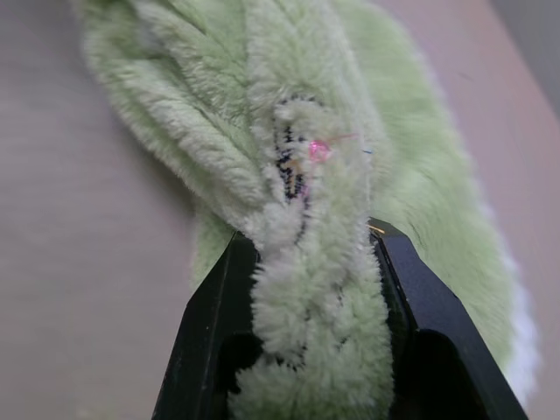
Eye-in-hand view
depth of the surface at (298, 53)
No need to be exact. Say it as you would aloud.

Seven centimetres

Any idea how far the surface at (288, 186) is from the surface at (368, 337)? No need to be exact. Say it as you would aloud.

Three centimetres

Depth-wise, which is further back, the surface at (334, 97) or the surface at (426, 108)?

The surface at (426, 108)

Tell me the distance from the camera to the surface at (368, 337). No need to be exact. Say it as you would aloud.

Six centimetres

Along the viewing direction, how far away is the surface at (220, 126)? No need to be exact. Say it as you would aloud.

Seven centimetres

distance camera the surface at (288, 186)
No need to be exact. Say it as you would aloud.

Six centimetres

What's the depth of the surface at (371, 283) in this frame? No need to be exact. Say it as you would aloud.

Six centimetres

